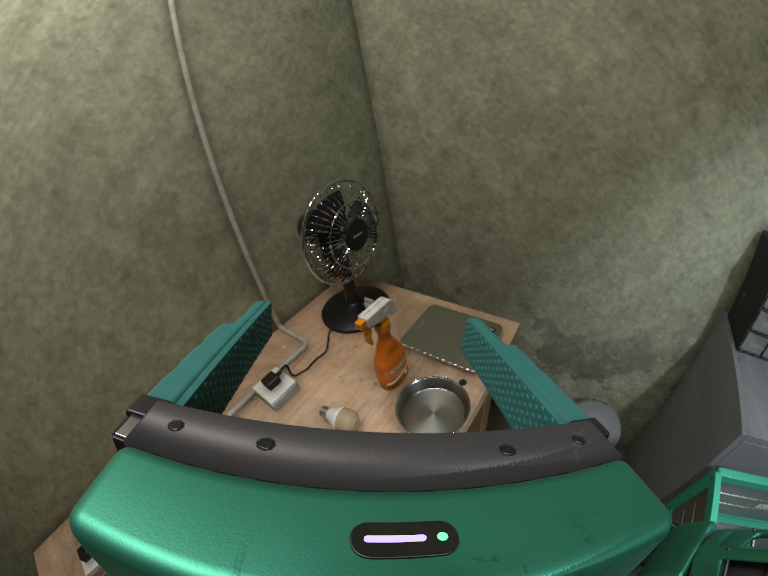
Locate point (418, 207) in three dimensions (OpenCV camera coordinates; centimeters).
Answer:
(12.9, -30.0, 115.7)

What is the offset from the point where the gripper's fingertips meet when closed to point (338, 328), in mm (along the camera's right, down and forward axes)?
(-116, 86, 662)

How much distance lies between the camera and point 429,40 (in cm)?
74.4

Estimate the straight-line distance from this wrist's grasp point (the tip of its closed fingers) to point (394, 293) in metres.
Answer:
0.777

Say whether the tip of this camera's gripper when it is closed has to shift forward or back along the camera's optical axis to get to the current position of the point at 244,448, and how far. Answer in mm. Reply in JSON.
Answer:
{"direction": "back", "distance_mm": 146}

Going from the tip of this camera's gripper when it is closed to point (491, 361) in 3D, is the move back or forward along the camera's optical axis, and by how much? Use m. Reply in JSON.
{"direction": "back", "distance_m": 0.044}

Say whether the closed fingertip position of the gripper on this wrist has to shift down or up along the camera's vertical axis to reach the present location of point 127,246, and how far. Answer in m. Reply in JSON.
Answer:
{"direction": "up", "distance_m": 0.116}

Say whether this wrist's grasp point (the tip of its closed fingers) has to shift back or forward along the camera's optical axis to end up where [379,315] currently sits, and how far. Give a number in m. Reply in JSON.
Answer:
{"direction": "forward", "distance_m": 0.376}

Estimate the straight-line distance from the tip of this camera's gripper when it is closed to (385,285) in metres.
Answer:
0.820

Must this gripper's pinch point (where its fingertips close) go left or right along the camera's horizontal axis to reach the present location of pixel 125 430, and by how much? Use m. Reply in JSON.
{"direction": "left", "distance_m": 0.065}

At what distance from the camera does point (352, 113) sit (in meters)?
0.947

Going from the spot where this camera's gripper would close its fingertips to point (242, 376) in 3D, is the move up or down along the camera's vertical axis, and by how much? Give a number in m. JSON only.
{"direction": "down", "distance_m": 0.018}

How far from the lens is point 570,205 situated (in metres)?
0.798

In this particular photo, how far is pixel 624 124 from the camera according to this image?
57.0cm

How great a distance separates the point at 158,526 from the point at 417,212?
1197 mm

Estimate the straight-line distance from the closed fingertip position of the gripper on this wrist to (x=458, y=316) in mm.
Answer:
652

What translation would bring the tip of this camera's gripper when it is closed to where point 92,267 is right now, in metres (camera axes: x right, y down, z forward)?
(-0.602, -0.069, 0.262)

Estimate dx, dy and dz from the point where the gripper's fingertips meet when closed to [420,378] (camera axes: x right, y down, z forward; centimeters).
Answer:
(8.7, 16.6, 44.7)

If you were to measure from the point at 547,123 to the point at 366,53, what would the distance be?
25.23 inches

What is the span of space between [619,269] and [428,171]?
0.711m
